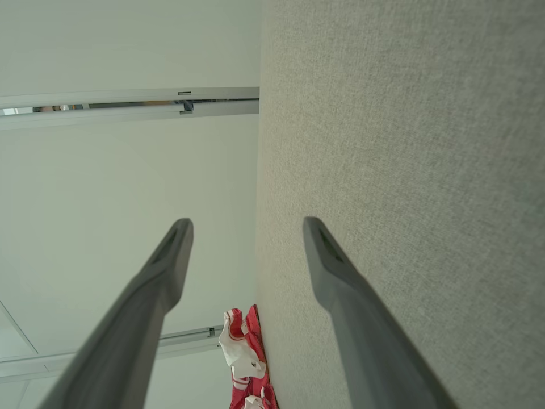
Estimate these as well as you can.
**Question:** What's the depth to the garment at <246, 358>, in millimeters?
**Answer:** Approx. 539mm.

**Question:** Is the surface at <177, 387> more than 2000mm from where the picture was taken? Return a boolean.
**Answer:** False

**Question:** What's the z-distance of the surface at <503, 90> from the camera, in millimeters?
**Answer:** Approx. 114mm.

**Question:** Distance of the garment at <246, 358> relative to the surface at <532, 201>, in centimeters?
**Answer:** Approx. 54.2cm.

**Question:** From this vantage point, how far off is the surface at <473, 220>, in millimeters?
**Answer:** Approx. 133mm.

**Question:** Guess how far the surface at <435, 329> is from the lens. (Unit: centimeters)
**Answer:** Approx. 16.1cm.

